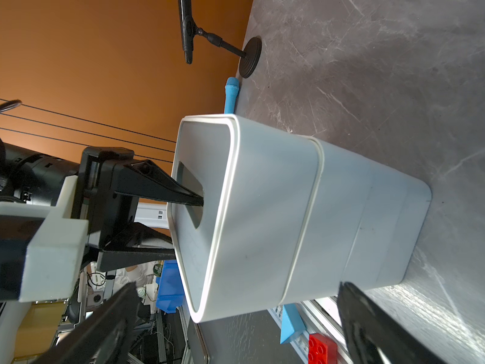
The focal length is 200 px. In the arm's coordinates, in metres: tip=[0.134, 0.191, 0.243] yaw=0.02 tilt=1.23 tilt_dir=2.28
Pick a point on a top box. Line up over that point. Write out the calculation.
Top box: pixel (269, 214)
Spot straight below the gripper: (445, 277)
Gap right in the picture ≈ -0.004 m
Gap up in the picture ≈ 0.038 m
Picture right, in the arm's axes = (cos(yaw), sin(yaw)) = (cos(0.02), sin(0.02)) = (1.000, 0.020)
Picture up, in the arm's axes = (-sin(yaw), cos(yaw)) = (-0.020, 1.000)
Move = gap right · picture right + gap up · picture up = -0.004 · (1.000, 0.020) + 0.038 · (-0.020, 1.000) = (-0.005, 0.038) m
New position = tip + move = (0.134, 0.191) + (-0.005, 0.038) = (0.129, 0.229) m
Length of the move = √((-0.005)² + 0.038²) = 0.038 m
Lined up before the move (within 0.02 m)? 0.038 ≥ 0.02, so no
